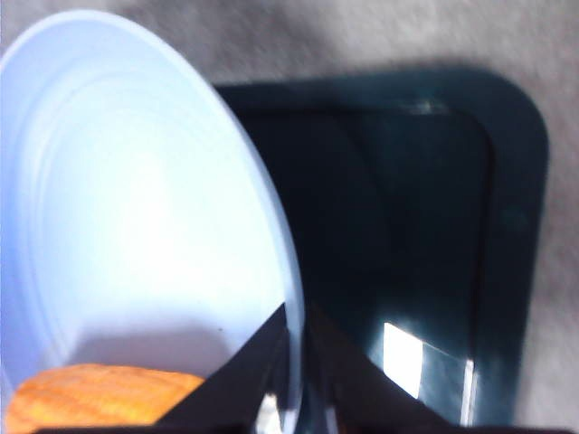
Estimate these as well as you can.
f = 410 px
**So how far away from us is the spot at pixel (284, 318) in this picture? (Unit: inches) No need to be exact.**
4 inches from the camera.

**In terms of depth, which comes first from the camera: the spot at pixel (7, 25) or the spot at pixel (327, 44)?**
That would be the spot at pixel (327, 44).

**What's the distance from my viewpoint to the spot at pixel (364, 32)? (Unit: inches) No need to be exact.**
Roughly 5 inches from the viewpoint.

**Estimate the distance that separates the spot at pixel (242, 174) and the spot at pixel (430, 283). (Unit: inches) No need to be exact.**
3 inches or so.

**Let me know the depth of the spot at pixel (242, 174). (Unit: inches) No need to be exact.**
It's about 5 inches away.

